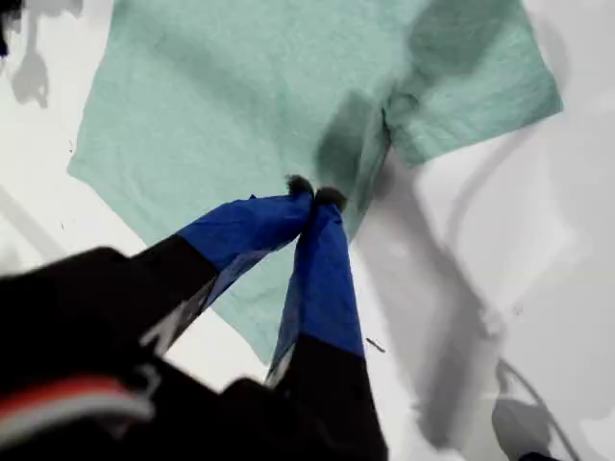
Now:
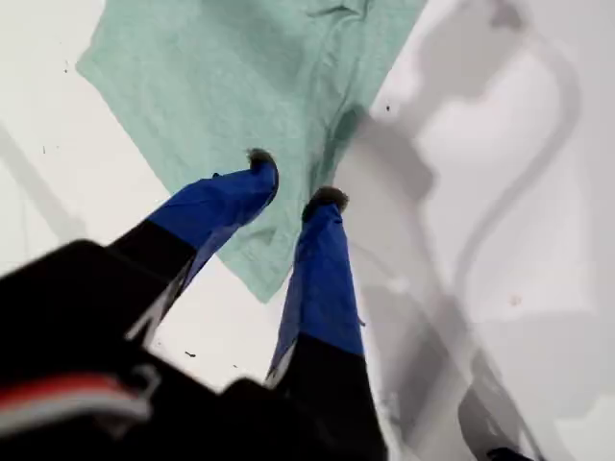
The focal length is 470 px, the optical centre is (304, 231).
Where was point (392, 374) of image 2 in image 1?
[419, 388]
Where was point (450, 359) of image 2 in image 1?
[472, 367]
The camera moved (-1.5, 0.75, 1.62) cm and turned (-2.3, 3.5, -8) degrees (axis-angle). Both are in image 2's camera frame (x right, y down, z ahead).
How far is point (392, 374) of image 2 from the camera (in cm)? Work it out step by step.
In image 1: (419, 388)
Lens distortion: small
With the camera's turn undone = (419, 388) rotated by (2.3, -3.5, 8) degrees = (367, 378)
Disparity in x = 367 - 392 = -25 px
Pixels from centre = 367 - 304 = 63 px
Depth = (focal length * move right - pixels from centre * move ahead) / disparity = (470 * (-1.5) - 63 * 1.62) / (-25) = (-705 - 102.06) / (-25) = -807.06 / (-25) = 32.3 cm
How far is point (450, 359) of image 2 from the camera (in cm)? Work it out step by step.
In image 1: (472, 367)
Lens distortion: small
With the camera's turn undone = (472, 367) rotated by (2.3, -3.5, 8) degrees = (420, 364)
Disparity in x = 420 - 450 = -30 px
Pixels from centre = 420 - 304 = 116 px
Depth = (focal length * move right - pixels from centre * move ahead) / disparity = (470 * (-1.5) - 116 * 1.62) / (-30) = (-705 - 187.92) / (-30) = -892.92 / (-30) = 29.8 cm
